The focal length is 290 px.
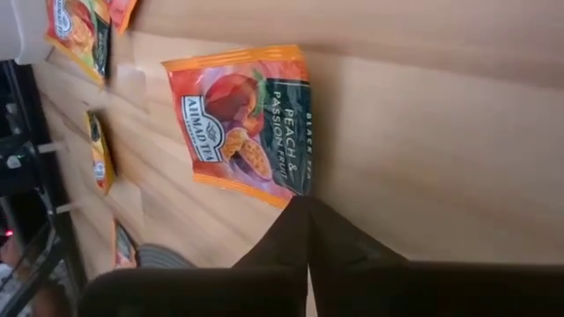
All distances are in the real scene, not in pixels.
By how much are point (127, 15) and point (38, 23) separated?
185mm

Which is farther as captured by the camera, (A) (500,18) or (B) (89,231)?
(B) (89,231)

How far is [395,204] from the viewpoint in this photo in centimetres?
9.0

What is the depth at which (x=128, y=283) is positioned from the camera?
34 millimetres

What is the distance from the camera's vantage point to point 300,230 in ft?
0.248

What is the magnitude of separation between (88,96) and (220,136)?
211mm

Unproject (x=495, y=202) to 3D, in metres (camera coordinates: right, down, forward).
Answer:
(0.055, 0.011, 0.072)

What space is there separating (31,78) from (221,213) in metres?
0.421

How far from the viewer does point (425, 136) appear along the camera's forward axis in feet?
0.260

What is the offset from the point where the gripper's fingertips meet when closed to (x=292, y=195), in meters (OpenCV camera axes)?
(-0.005, -0.005, 0.003)

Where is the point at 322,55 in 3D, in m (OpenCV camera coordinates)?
(0.014, -0.035, 0.094)

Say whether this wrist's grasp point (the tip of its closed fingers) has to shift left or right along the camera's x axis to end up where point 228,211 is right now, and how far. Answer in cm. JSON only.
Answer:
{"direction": "left", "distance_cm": 3.8}

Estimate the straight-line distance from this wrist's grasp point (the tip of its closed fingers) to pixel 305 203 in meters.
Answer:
0.014

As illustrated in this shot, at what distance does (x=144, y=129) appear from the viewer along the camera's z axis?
0.201 m

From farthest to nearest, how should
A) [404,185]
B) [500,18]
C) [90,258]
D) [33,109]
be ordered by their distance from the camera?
[90,258] → [33,109] → [404,185] → [500,18]

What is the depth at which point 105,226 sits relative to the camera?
1.130 ft

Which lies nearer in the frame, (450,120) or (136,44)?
(450,120)

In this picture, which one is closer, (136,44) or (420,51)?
(420,51)

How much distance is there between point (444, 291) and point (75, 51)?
29.2 centimetres

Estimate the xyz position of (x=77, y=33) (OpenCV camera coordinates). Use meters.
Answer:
(-0.158, -0.099, 0.221)

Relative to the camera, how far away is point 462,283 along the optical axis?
3.5cm

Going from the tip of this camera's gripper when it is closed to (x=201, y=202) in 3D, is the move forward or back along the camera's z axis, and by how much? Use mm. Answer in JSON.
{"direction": "forward", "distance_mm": 64}

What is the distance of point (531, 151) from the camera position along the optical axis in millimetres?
65

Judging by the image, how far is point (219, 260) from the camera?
0.576 feet

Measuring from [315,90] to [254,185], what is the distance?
0.165 ft

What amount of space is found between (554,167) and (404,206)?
0.036 metres

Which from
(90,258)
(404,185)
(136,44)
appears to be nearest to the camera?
(404,185)
